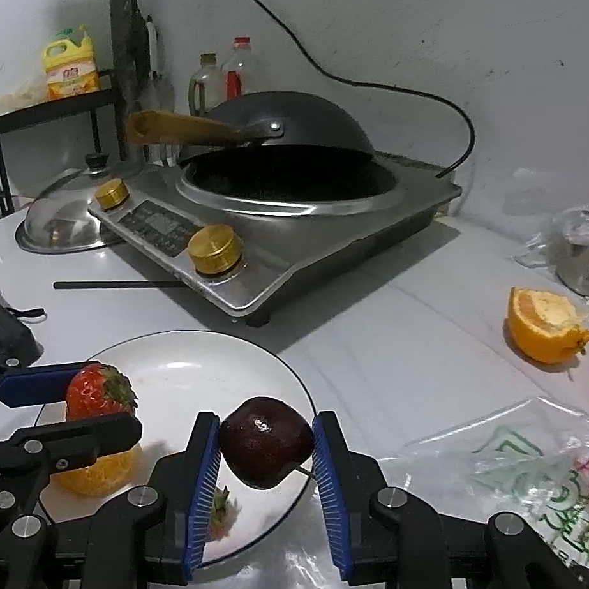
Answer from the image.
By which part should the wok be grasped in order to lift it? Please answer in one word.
Handle
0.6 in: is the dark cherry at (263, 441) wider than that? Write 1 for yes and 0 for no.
1
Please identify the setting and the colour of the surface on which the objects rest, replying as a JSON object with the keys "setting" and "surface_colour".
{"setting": "kitchen", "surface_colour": "white"}
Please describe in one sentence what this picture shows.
A gripper holds a dark cherry above a white plate with fruit on it, on a kitchen counter where a wok rests on a metal cooker and part of an orange lies to the right.
